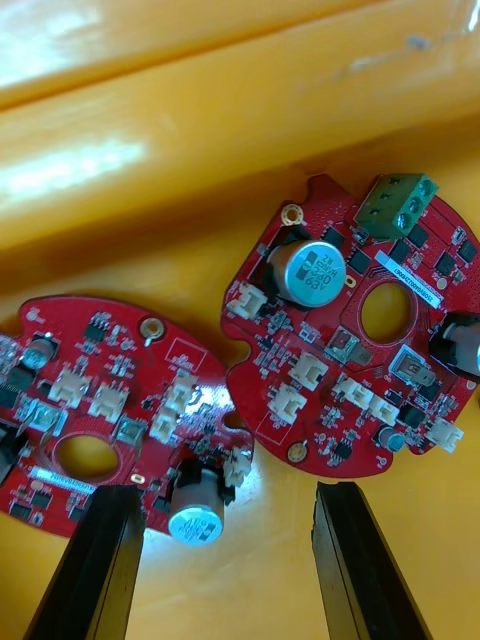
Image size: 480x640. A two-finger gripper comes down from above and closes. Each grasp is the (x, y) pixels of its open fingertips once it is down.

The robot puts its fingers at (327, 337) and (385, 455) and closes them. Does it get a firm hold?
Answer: No

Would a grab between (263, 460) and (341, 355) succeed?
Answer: No

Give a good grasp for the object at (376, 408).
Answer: [[336, 435], [388, 357]]

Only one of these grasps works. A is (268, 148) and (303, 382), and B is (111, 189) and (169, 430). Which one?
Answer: A

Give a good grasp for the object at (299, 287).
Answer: [[258, 203], [294, 342]]

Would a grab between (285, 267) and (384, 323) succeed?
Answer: No

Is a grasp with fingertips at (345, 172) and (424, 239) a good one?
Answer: Yes

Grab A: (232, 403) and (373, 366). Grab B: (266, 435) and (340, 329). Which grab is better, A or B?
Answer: B

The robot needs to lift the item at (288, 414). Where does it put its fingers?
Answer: [[246, 436], [353, 324]]

